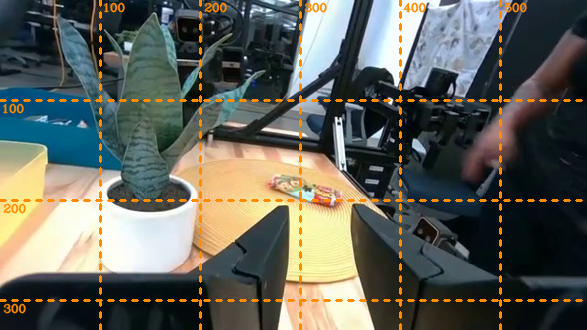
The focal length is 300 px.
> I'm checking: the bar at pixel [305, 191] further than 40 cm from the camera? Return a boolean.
True
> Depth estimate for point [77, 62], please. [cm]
26.1 cm
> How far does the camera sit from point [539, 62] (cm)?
184.8 cm
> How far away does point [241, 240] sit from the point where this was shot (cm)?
7.6 cm
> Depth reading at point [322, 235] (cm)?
44.4 cm
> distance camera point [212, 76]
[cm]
51.9 cm
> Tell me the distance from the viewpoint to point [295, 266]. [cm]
36.6 cm
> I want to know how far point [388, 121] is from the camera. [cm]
90.5 cm
